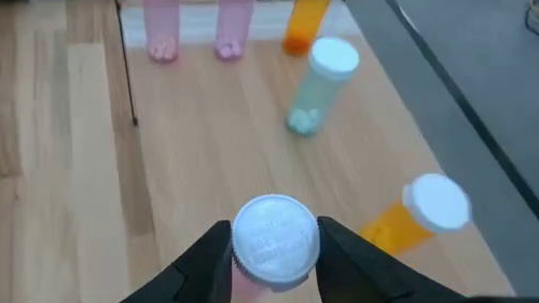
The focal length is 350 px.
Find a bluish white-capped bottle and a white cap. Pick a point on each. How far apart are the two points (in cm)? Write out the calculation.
Bluish white-capped bottle: pixel (334, 58), depth ~ 18.6 cm
White cap: pixel (275, 239), depth ~ 9.9 cm
Gap in the image plane ~ 9.1 cm
Depth gap = 18.6 - 9.9 = 8.7 cm
Total distance = sqrt(gap in the image plane**2 + depth gap**2) = sqrt(9.1**2 + 8.7**2) = 12.6 cm
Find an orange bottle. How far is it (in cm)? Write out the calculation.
Location: (296, 49)
Edge pixels: (293, 6), (321, 20)
Size in pixels = sqrt((321 - 293)**2 + (20 - 6)**2) = 31 px
Actual size ~ 2.2 cm
Depth = focal length * actual size / size in pixels = 350 * 2.2 / 31 = 24.8 cm
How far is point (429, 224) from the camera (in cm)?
14.8
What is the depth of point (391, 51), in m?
1.80
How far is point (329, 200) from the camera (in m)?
0.21
